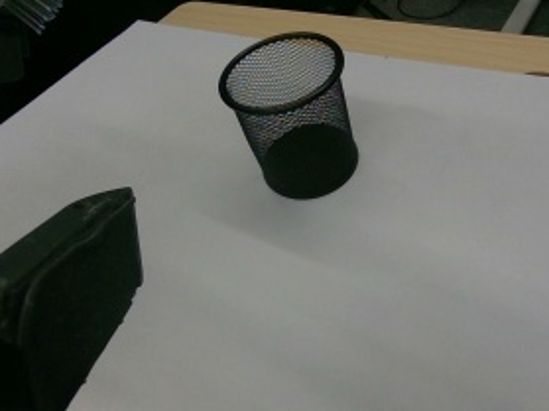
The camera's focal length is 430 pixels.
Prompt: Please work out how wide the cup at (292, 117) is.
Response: 7.6 cm

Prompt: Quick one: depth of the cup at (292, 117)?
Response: 27.9 cm

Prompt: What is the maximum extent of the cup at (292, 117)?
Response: 12.6 cm

